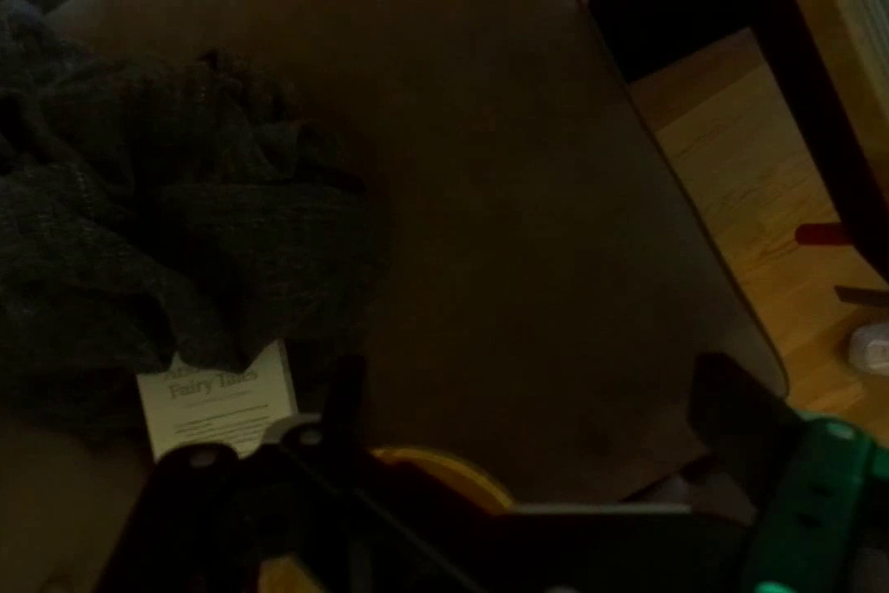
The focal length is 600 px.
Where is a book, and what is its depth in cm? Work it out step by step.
Position in the image: (223, 405)
Opposite edges: (144, 415), (294, 394)
Apparent size = √((294 - 144)² + (415 - 394)²) = 151 px
Real size ≈ 13.6 cm
Depth = focal length × real size / apparent size = 600 × 13.6 / 151 = 54.0 cm
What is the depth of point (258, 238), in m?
0.52
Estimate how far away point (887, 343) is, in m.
1.13
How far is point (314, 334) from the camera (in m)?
0.59
